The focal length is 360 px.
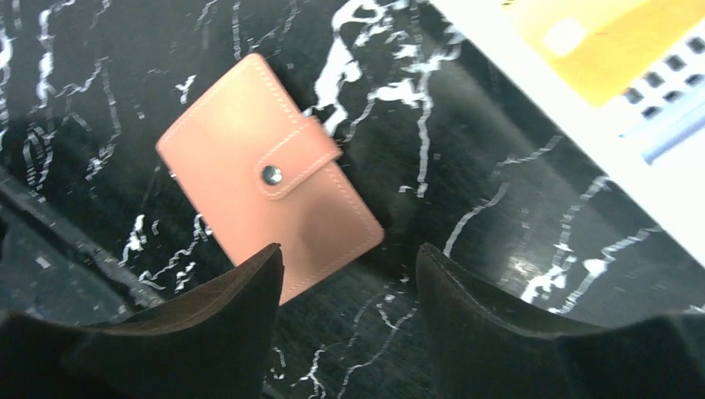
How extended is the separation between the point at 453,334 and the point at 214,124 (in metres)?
0.140

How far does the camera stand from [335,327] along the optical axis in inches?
7.89

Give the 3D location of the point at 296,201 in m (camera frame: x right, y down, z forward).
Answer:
(-0.026, -0.001, 0.167)

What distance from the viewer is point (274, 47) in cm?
17.0

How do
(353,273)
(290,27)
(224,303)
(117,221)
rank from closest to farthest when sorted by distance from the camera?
(224,303)
(290,27)
(353,273)
(117,221)

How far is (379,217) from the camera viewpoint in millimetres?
176

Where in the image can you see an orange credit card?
(611, 41)

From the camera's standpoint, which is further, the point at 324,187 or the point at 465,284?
the point at 324,187

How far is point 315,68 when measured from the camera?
167mm

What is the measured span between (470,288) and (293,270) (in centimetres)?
10.2

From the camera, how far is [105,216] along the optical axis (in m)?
0.232

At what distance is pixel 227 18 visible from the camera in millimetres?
174

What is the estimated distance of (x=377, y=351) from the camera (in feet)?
0.644

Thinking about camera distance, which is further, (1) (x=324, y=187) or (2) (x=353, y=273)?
(2) (x=353, y=273)

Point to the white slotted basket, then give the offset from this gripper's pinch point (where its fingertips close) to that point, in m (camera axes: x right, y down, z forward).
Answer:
[574, 116], offset (0.067, -0.045, -0.043)

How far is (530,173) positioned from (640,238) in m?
0.050

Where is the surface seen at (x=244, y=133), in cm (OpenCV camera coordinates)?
(-5.1, -3.2, 16.7)

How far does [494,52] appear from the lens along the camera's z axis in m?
0.108

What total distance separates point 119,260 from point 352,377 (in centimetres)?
17.1
